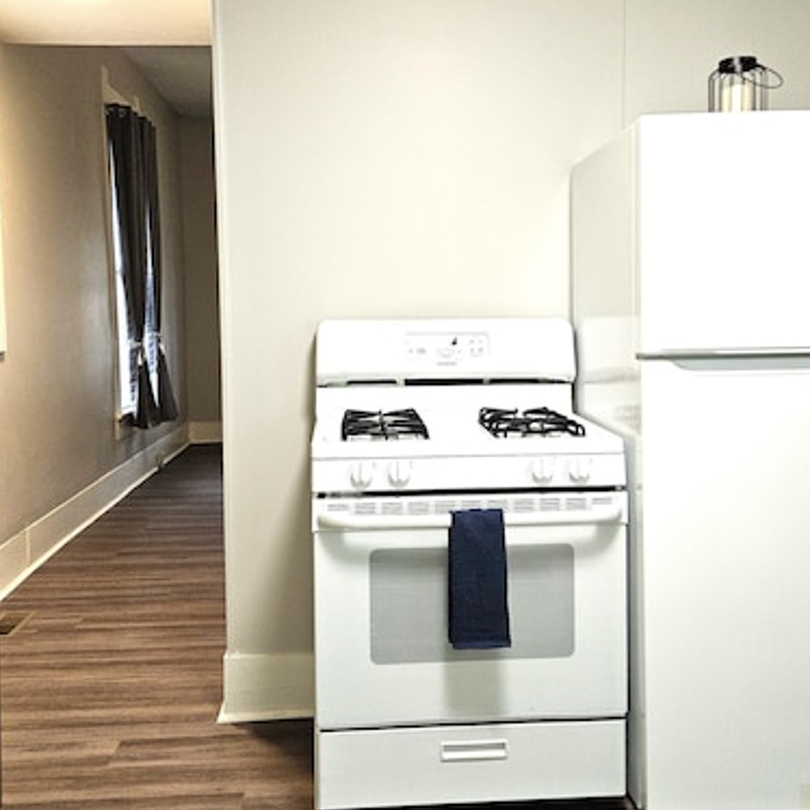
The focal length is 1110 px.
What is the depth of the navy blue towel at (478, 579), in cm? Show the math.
Edges: (474, 508), (479, 650)
True size ≈ 31.5 cm
Size in the image = √((479 − 474)² + (650 − 508)²) = 142 px
Distance = focal length × true size ÷ size in the image = 1110 × 31.5 ÷ 142 = 246.2 cm
